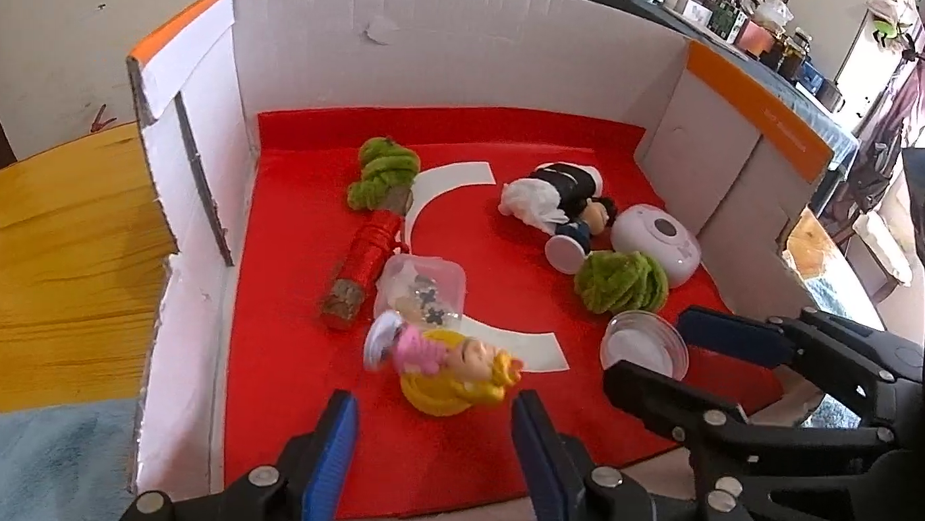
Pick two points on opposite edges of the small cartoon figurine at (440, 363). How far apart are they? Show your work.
Actual size ≈ 2.9 cm
Edges: (424, 413), (452, 331)
Size in the image = sqrt((452 - 424)^2 + (413 - 331)^2) = 87 px
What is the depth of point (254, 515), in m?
0.063
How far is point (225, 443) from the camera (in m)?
0.124
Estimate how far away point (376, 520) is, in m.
0.118
